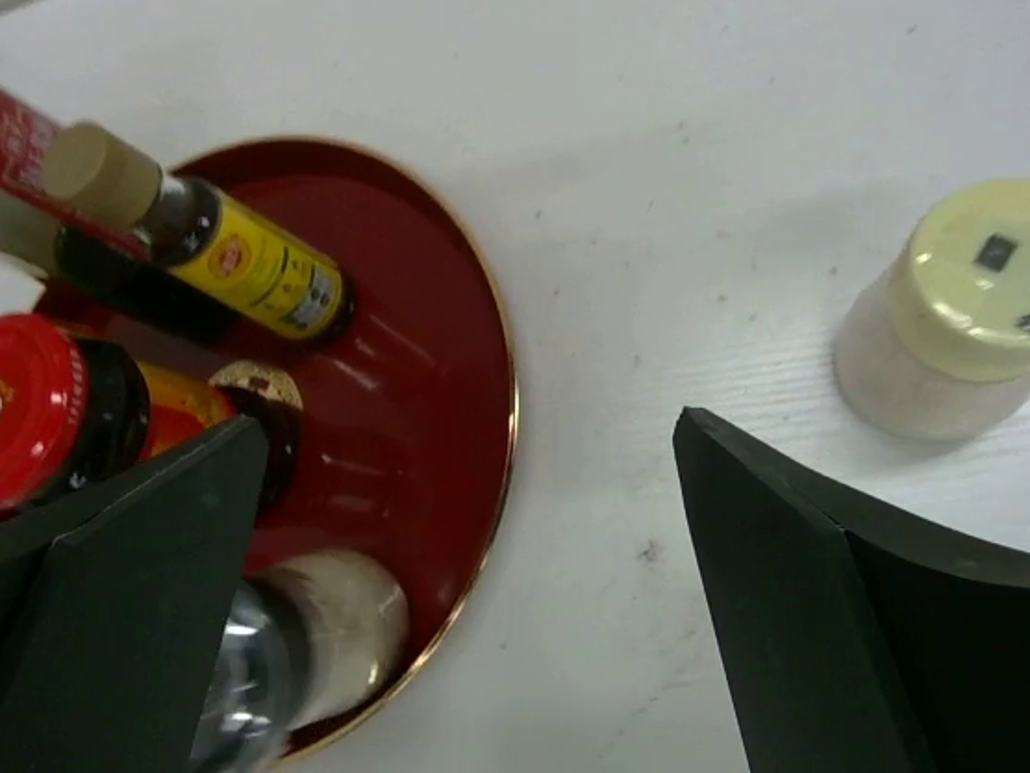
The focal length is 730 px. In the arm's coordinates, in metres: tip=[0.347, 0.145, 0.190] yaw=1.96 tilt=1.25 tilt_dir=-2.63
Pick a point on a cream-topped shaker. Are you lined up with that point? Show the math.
Cream-topped shaker: pixel (969, 316)
Going straight down, the gripper lands at: (621, 516)
Offset right in the picture: about 0.111 m
Offset up in the picture: about 0.032 m
Picture right, in the arm's axes = (cos(yaw), sin(yaw)) = (cos(1.96), sin(1.96)) = (-0.379, 0.925)
Picture up, in the arm's axes = (-sin(yaw), cos(yaw)) = (-0.925, -0.379)
Move = offset right * picture right + offset up * picture up = 0.111 * (-0.379, 0.925) + 0.032 * (-0.925, -0.379) = (-0.072, 0.091) m
Goal = tip + move = (0.347, 0.145) + (-0.072, 0.091) = (0.275, 0.236) m
Length of the move = sqrt((-0.072)^2 + 0.091^2) = 0.116 m
Lined up (within 0.02 m)? 0.116 >= 0.02, so no
